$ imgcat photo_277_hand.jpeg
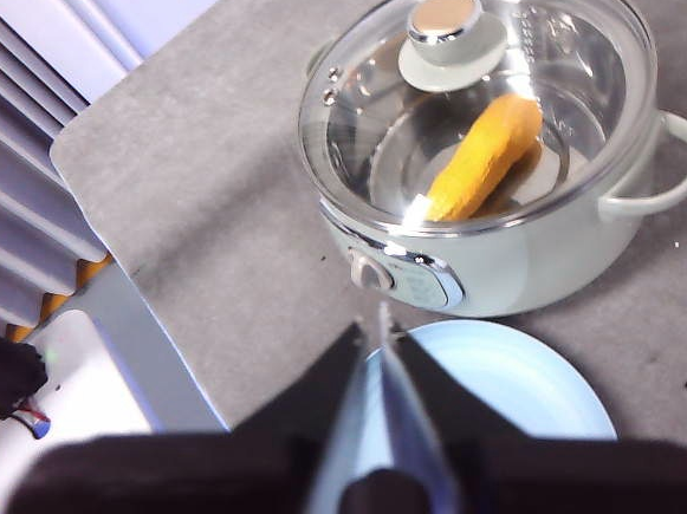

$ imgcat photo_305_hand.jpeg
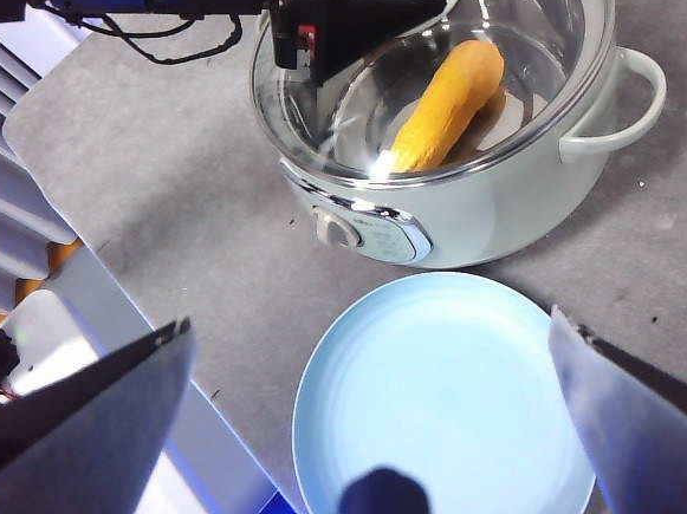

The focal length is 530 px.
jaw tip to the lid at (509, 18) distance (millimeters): 357
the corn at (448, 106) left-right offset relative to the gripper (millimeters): 52 to the right
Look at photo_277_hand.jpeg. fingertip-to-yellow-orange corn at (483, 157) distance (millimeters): 276
